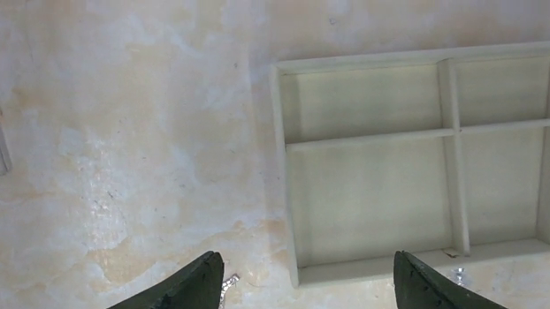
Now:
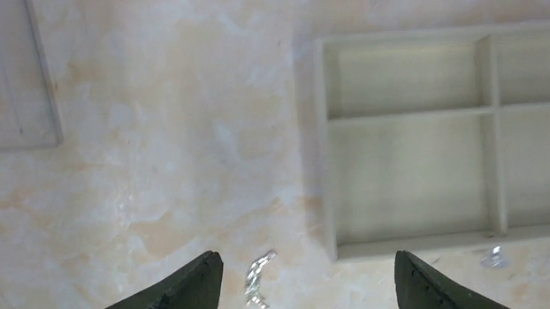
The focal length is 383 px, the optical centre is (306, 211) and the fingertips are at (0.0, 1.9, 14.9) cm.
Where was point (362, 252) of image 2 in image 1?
[325, 274]
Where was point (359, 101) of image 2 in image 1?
[319, 123]
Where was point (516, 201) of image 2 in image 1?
[479, 220]
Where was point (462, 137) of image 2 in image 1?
[424, 159]
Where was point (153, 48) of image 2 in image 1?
[103, 71]
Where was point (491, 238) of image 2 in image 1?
[454, 258]
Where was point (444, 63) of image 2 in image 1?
[405, 85]
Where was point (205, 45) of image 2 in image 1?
[159, 68]
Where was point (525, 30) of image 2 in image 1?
[484, 53]
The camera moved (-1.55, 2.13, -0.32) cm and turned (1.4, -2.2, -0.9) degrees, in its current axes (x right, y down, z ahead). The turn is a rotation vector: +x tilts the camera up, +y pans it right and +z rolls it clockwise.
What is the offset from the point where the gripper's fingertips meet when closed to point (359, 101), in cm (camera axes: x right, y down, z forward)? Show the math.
In image 1: (319, 123)
Lens distortion: small
With the camera's turn undone = (319, 123) rotated by (-1.4, 2.2, 0.9) degrees = (335, 133)
Shift in y = 133 - 101 = 32 px
Pixels from centre = 133 - 211 = -78 px
Depth = (focal length * move down - pixels from centre * move ahead) / shift = (383 * 2.13 - (-78) * (-0.32)) / 32 = (815.79 - 24.96) / 32 = 790.83 / 32 = 24.7 cm
Right of the camera = (x - centre x) * depth / focal length = (359 - 306) * 24.7 / 383 = 3.4 cm
Down from the camera = (y - centre y) * depth / focal length = (101 - 211) * 24.7 / 383 = -7.1 cm
From the fingertips = (right, down, depth) - fingertips = (3.4, -7.1, 24.7) - (0.0, 1.9, 14.9) = (3.4, -9.0, 9.8) cm
Between the fingers? no
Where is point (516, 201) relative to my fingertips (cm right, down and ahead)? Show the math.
In image 1: (479, 220)
Lens distortion: small
With the camera's turn undone = (479, 220) rotated by (-1.4, 2.2, 0.9) degrees = (497, 233)
Shift in y = 233 - 201 = 32 px
Pixels from centre = 233 - 211 = 22 px
Depth = (focal length * move down - pixels from centre * move ahead) / shift = (383 * 2.13 - 22 * (-0.32)) / 32 = (815.79 - (-7.04)) / 32 = 822.83 / 32 = 25.7 cm
Right of the camera = (x - centre x) * depth / focal length = (516 - 306) * 25.7 / 383 = 14.1 cm
Down from the camera = (y - centre y) * depth / focal length = (201 - 211) * 25.7 / 383 = -0.7 cm
From the fingertips = (right, down, depth) - fingertips = (14.1, -0.7, 25.7) - (0.0, 1.9, 14.9) = (14.1, -2.6, 10.8) cm
Between the fingers? no
